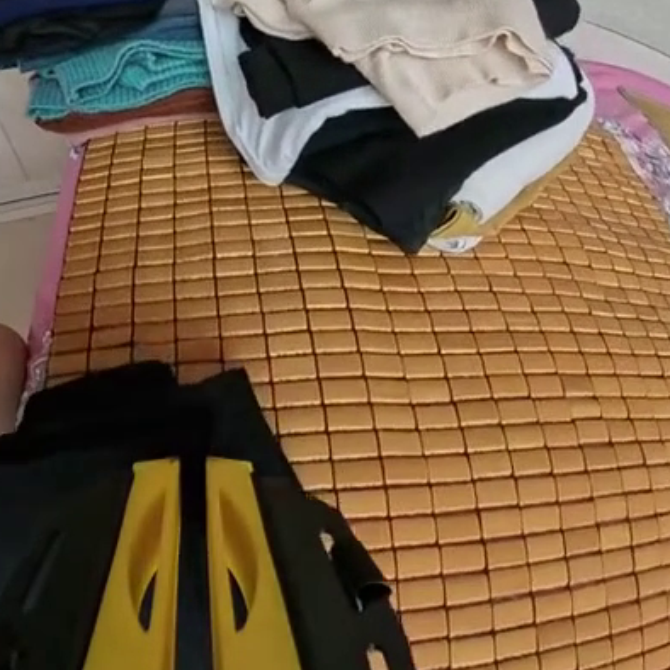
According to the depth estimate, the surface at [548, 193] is 53.3 centimeters from the camera.
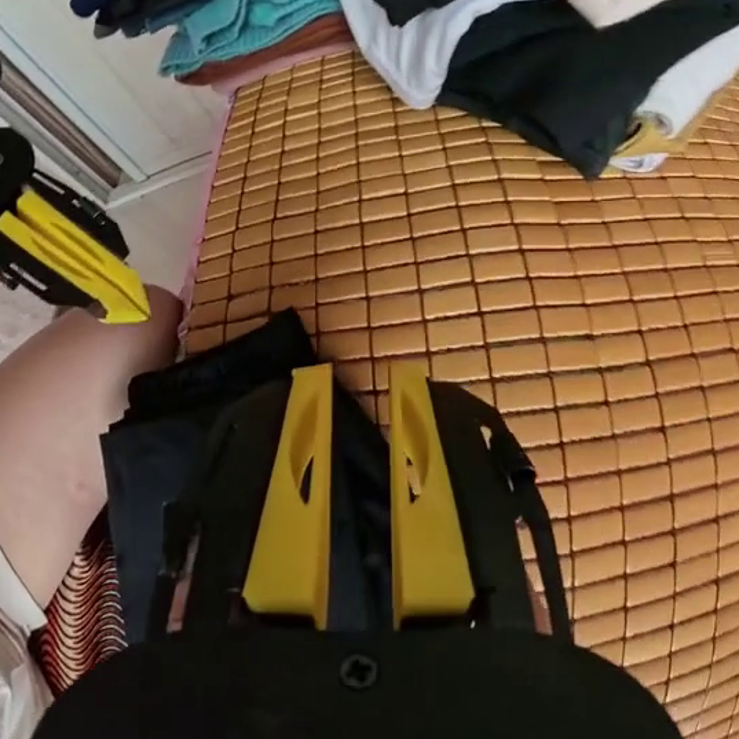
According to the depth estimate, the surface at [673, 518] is 20.3 centimeters from the camera.
